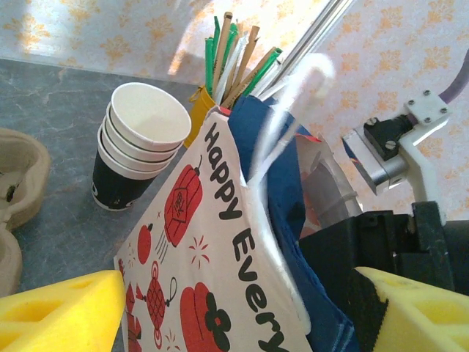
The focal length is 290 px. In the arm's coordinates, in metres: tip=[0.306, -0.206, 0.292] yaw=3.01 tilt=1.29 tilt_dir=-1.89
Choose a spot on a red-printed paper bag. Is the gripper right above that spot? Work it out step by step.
Red-printed paper bag: pixel (212, 264)
Where the gripper would land: below the picture
Error right in the picture ~ 0.024 m
Error up in the picture ~ 0.041 m
Picture right, in the arm's axes = (cos(yaw), sin(yaw)) = (cos(3.01), sin(3.01)) = (-0.991, 0.131)
Picture up, in the arm's axes = (-sin(yaw), cos(yaw)) = (-0.131, -0.991)
Move = error right * picture right + error up * picture up = 0.024 * (-0.991, 0.131) + 0.041 * (-0.131, -0.991) = (-0.029, -0.037) m
Target = tip + move = (0.306, -0.206) + (-0.029, -0.037) = (0.277, -0.243) m
Distance to move = sqrt((-0.029)**2 + (-0.037)**2) = 0.047 m
Lined up (within 0.02 m)? 0.047 >= 0.02, so no
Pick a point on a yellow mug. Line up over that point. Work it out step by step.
Yellow mug: pixel (198, 114)
Where the gripper would land: below the picture
Error right in the picture ~ 0.048 m
Error up in the picture ~ 0.392 m
Picture right, in the arm's axes = (cos(yaw), sin(yaw)) = (cos(3.01), sin(3.01)) = (-0.991, 0.131)
Picture up, in the arm's axes = (-sin(yaw), cos(yaw)) = (-0.131, -0.991)
Move = error right * picture right + error up * picture up = 0.048 * (-0.991, 0.131) + 0.392 * (-0.131, -0.991) = (-0.099, -0.382) m
Target = tip + move = (0.306, -0.206) + (-0.099, -0.382) = (0.207, -0.588) m
Distance to move = sqrt((-0.099)**2 + (-0.382)**2) = 0.395 m
Lined up to begin with (within 0.02 m)? 0.395 >= 0.02, so no
